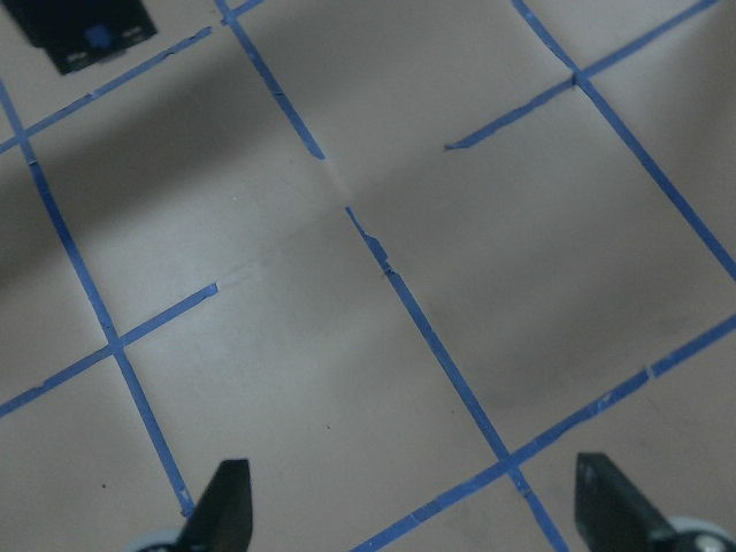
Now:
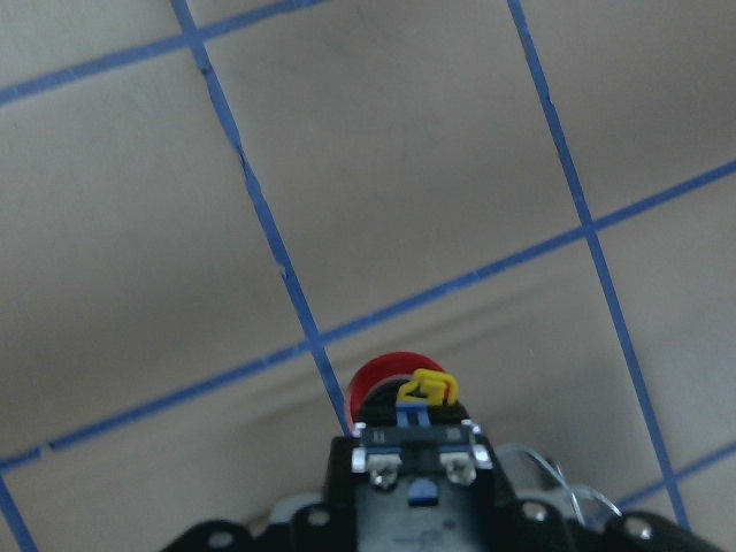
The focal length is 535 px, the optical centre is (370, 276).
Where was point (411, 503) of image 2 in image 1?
out of view
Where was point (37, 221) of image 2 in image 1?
out of view
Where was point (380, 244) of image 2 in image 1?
out of view
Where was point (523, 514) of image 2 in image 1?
on the gripper
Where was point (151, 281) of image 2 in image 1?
out of view
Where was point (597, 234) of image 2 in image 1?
out of view
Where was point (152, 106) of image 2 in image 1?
[486, 536]
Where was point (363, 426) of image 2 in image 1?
moved
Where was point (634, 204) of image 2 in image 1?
out of view
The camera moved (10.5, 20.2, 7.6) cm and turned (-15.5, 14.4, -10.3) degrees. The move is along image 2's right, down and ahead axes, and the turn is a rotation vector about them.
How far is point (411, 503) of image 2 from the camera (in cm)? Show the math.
In image 1: out of view, so can't triangulate
Depth ≈ 12.5 cm
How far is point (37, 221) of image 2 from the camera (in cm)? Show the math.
In image 1: out of view, so can't triangulate
Depth ≈ 36.2 cm
